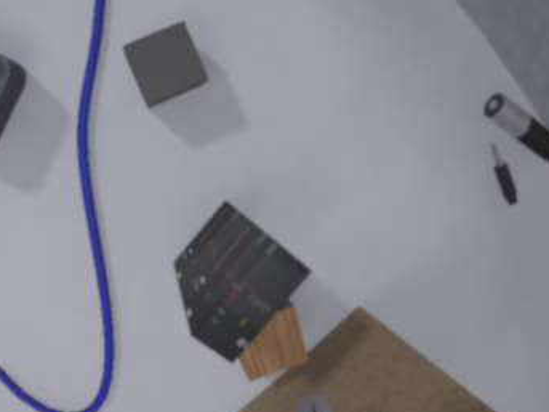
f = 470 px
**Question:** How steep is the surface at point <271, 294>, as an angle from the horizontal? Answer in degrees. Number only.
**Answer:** 0

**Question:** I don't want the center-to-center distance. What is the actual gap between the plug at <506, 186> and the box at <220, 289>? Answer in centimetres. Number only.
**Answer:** 17

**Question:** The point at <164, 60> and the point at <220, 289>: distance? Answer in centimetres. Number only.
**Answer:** 11

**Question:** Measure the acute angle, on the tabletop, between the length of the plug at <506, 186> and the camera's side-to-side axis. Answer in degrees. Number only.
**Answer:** 60

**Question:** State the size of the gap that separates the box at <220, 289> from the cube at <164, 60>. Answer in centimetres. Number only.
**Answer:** 6

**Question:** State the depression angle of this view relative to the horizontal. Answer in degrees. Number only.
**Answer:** 72

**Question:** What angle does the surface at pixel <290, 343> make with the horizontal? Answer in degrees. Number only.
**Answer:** 0

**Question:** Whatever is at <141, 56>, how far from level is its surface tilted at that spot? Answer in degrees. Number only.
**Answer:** 0

